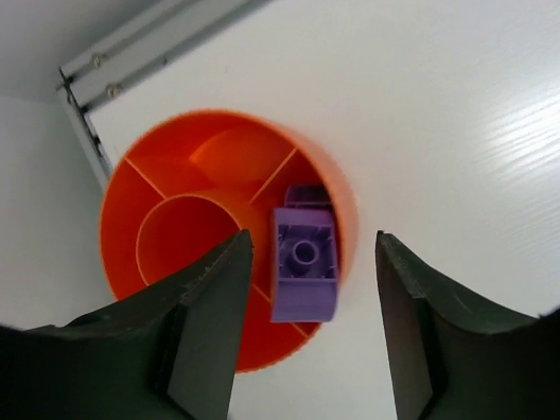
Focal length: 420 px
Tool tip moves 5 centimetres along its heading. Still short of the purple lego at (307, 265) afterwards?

No.

